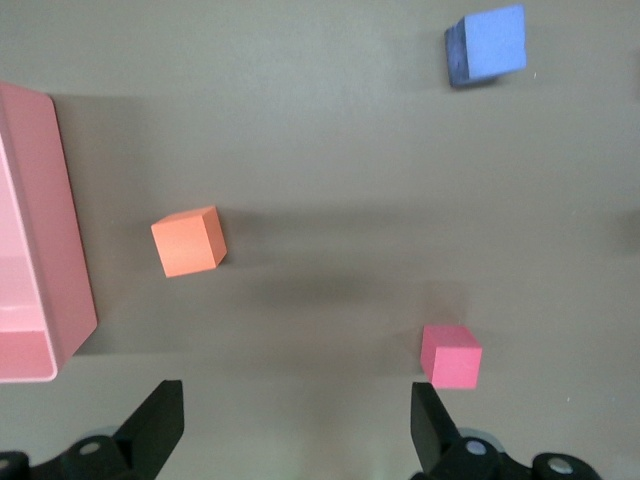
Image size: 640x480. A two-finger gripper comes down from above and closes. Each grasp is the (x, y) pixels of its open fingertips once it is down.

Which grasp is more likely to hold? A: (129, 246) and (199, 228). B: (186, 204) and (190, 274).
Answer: B

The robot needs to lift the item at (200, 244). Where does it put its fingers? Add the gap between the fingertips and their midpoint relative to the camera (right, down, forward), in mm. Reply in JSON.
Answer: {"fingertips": [[160, 216], [223, 262]], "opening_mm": 90, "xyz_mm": [-155, -5, 459]}

